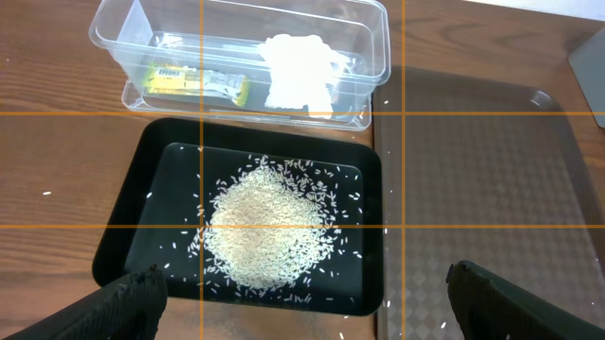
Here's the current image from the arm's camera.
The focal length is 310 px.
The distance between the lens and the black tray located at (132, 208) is 32.5cm.
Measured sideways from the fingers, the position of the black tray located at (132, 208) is 18.3cm left.
